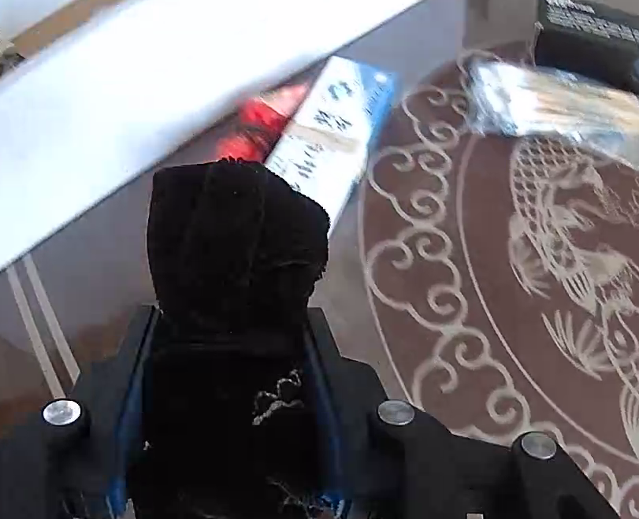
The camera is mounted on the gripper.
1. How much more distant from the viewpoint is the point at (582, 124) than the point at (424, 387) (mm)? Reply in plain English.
Around 37 millimeters deeper.
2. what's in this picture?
a black gripper holding something dark and fuzzy over a brown tabletop with a pale dragon-like pattern, with a white and blue box, something red and a clear plastic packet lying around.
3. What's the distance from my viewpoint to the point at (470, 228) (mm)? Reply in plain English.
Maybe 241 millimeters.
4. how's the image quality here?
it's a bit soft and blurry, with the white area at the upper left looking very bright.
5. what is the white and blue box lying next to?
it's lying next to a shiny red item.
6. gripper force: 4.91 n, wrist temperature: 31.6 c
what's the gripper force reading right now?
4.91 n
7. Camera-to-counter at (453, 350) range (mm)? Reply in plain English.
About 211 millimeters.
